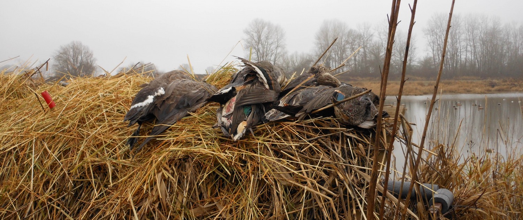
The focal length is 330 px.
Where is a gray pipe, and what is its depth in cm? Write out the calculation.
Location: (405, 189)
Opposite edges: (383, 183), (439, 189)
Size in pixels = sqrt((439 - 383)^2 + (189 - 183)^2) = 56 px
Real size: about 22.8 cm
Distance = focal length * real size / size in pixels = 330 * 22.8 / 56 = 134.4 cm
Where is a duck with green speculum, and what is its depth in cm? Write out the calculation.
Location: (247, 97)
Opposite edges: (222, 131), (271, 64)
Size in pixels = sqrt((271 - 222)^2 + (131 - 64)^2) = 83 px
Real size: about 39.1 cm
Distance = focal length * real size / size in pixels = 330 * 39.1 / 83 = 155.5 cm
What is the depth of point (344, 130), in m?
1.43
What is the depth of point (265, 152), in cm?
137.6
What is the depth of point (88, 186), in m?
1.44
